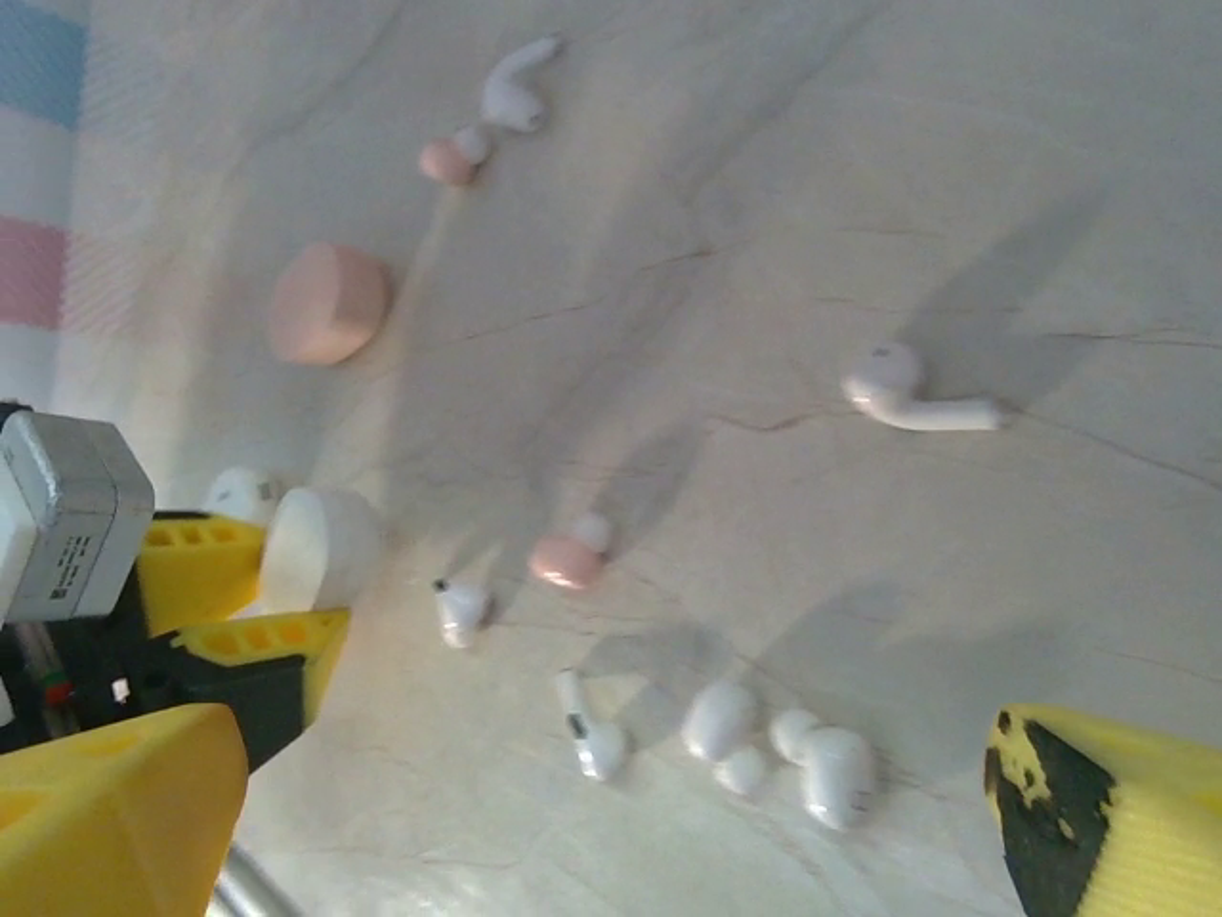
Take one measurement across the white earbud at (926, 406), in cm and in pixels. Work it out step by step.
Actual size ≈ 2.7 cm
Edge pixels: (859, 362), (964, 431)
Size in the image = √((964 - 859)² + (431 - 362)²) = 126 px
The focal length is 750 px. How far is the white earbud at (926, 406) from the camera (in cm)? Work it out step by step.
Distance from the camera = focal length · actual size / size in the image = 750 · 2.7 / 126 = 16.1 cm
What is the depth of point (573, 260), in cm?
23.6
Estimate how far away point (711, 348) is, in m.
0.202
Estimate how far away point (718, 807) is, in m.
0.193
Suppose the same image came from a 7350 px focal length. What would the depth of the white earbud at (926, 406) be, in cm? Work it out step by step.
Distance from the camera = focal length · actual size / size in the image = 7350 · 2.7 / 126 = 157.5 cm
